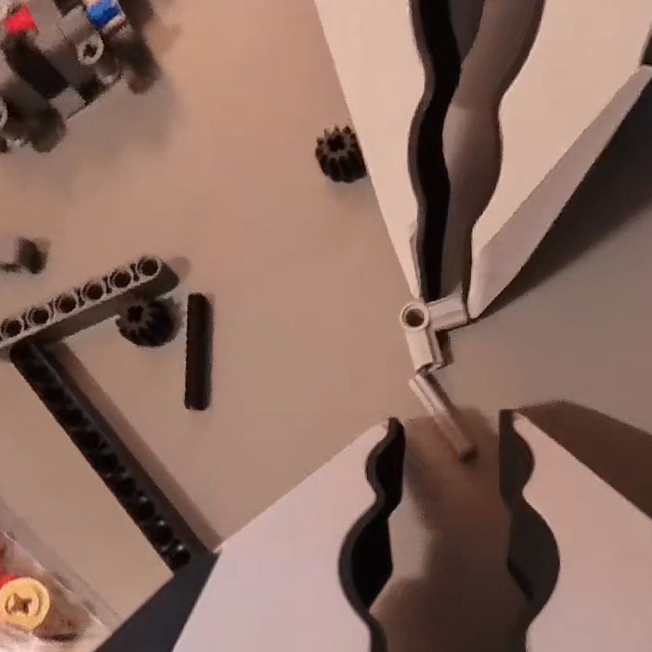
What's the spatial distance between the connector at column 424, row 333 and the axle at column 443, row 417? about 0.8 inches
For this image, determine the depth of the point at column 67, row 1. about 9.0 inches
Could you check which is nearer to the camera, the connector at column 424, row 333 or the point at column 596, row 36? the point at column 596, row 36
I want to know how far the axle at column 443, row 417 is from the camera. about 5.9 inches
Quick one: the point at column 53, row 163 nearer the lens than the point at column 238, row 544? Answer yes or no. no
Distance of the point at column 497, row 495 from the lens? about 5.6 inches
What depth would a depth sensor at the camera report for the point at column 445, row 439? about 6.0 inches
